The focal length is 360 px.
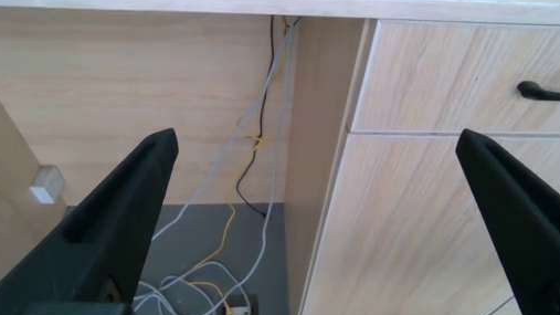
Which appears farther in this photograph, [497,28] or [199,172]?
[199,172]

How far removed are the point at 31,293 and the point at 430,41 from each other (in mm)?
301

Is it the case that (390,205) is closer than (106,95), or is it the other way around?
(390,205)

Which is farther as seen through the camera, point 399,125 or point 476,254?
point 476,254

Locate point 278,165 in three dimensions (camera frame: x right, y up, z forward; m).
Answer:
(-0.004, -0.025, 1.086)

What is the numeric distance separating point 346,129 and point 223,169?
0.766m

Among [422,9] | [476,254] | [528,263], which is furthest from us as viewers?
[476,254]

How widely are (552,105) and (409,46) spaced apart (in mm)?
180

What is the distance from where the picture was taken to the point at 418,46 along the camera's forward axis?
293mm

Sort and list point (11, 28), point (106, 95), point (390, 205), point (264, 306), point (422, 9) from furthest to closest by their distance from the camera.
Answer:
1. point (264, 306)
2. point (106, 95)
3. point (11, 28)
4. point (390, 205)
5. point (422, 9)

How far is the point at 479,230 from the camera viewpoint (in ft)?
1.805

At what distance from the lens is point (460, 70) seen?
1.027 ft

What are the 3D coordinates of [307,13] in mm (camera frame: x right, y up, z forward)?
(22, 114, 289)

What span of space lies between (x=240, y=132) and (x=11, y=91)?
1.790ft

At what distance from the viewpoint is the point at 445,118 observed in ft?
1.180

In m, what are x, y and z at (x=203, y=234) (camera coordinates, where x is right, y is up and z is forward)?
(-0.235, -0.240, 1.135)

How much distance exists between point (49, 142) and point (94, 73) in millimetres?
293

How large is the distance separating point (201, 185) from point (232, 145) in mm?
209

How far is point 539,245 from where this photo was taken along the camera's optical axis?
0.086 metres

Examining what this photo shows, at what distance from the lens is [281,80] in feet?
2.831

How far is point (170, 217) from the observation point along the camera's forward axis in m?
1.170

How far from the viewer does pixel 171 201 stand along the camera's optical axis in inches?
47.33

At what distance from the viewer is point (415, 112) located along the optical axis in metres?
0.351
